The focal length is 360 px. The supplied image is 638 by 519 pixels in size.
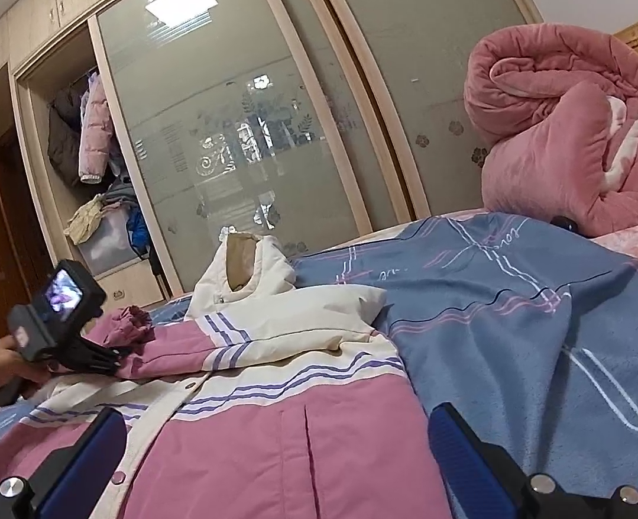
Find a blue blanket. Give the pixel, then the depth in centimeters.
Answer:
(551, 333), 26.1 centimeters

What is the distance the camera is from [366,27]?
1.202 m

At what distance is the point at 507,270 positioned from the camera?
1.714ft

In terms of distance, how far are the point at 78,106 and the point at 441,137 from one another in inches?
70.16

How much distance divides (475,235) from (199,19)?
1.334 m

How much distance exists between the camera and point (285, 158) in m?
1.329

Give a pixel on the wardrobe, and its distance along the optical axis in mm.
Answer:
(237,114), 1307 mm

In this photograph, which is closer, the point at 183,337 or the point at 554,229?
the point at 183,337

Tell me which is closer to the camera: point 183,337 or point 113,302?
point 183,337

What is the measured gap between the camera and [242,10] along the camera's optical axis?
3.993ft

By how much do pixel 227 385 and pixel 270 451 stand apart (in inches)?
6.81

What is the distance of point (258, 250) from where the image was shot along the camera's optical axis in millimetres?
799

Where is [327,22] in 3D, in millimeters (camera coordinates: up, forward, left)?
(949, 1235, -61)

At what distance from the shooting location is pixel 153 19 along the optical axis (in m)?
1.236

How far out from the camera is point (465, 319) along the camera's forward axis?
0.394 meters

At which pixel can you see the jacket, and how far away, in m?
(261,487), 0.207 m

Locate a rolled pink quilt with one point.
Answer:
(575, 138)

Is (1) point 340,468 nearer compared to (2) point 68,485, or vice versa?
(2) point 68,485

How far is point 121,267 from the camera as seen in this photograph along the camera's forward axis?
1.509 meters

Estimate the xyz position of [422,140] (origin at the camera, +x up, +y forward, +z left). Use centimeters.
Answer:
(44.6, 127.4, -38.8)

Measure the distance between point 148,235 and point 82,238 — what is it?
0.397m
